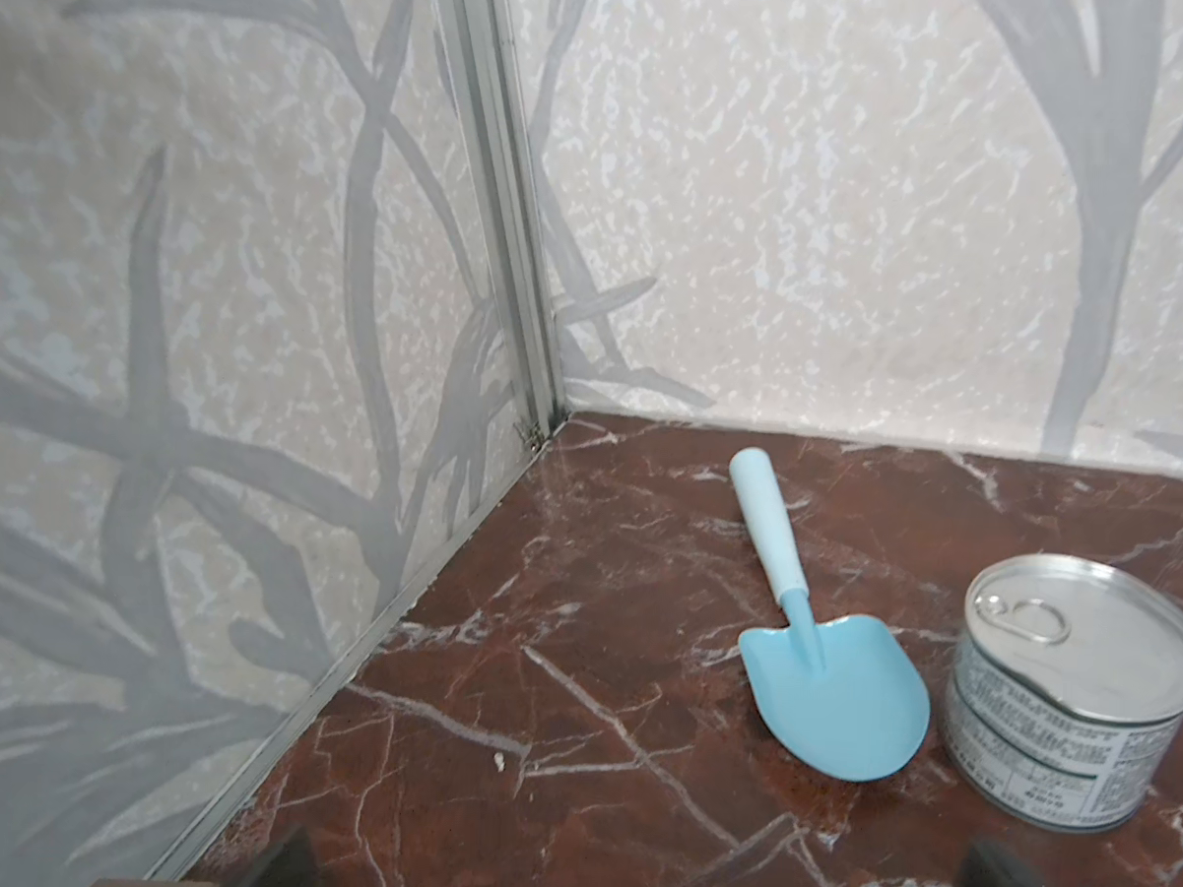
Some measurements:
> Where would the blue trowel land, top or bottom, once the image is given a quarter-turn clockwise?
Bottom
> To move the blue trowel off the picture by the shortest route, should it be slid right or left?
Right
